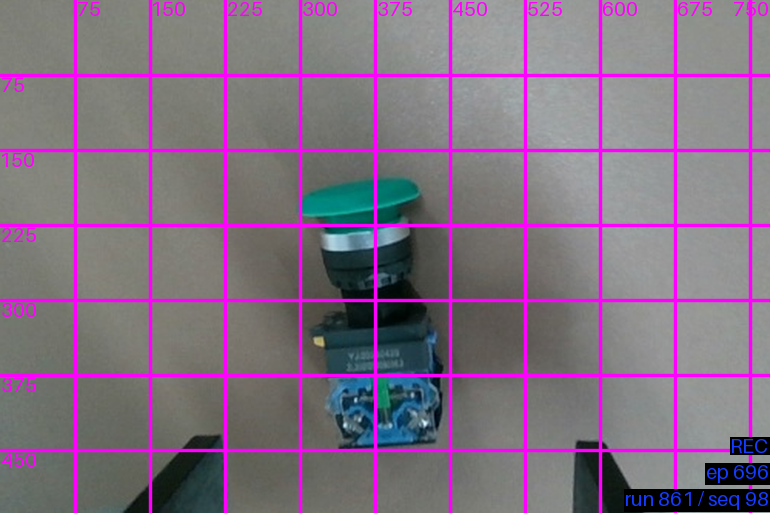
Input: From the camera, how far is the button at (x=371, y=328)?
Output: That's 19 cm.
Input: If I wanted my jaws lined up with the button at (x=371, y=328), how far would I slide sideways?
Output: Maybe 1 cm left.
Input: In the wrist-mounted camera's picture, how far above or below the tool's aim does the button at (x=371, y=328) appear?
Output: You need 3 cm up.
